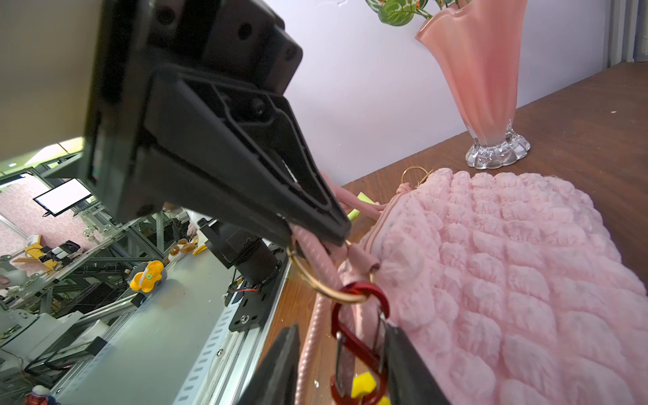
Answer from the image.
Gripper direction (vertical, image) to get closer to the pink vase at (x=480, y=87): up.
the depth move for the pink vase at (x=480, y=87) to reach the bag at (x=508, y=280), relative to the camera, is closer
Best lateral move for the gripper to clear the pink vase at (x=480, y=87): left.
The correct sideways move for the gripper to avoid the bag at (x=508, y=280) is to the left.
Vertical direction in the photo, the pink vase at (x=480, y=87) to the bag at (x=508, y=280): down.
